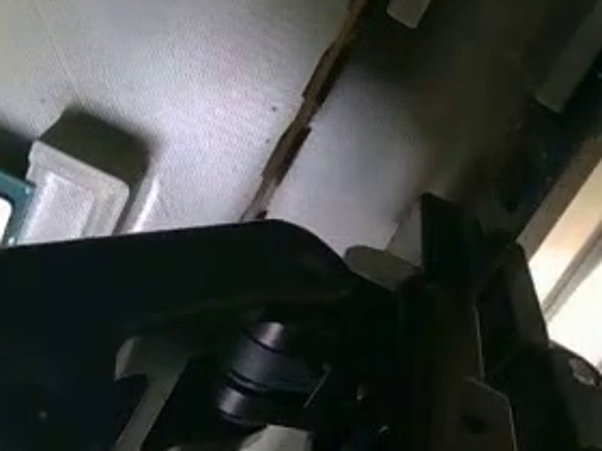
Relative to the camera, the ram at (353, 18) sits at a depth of 5.6 in.
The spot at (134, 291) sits 3.7 in from the camera.
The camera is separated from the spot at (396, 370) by 4.1 in.
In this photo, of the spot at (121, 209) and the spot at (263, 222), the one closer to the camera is the spot at (263, 222).
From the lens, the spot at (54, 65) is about 6.2 in away.
